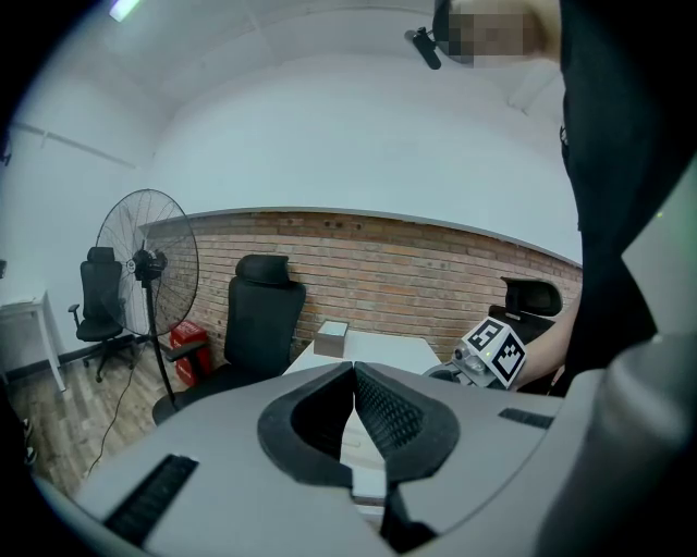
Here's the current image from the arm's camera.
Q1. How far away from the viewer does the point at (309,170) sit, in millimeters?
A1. Approx. 830 mm

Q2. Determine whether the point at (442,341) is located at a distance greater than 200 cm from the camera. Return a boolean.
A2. False

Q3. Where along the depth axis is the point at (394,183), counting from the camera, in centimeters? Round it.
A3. Approx. 80 cm

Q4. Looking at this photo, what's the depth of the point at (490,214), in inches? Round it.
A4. Approx. 30 in

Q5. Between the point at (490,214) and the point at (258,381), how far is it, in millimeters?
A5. Approx. 1655 mm

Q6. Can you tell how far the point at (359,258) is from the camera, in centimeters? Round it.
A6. Approx. 97 cm

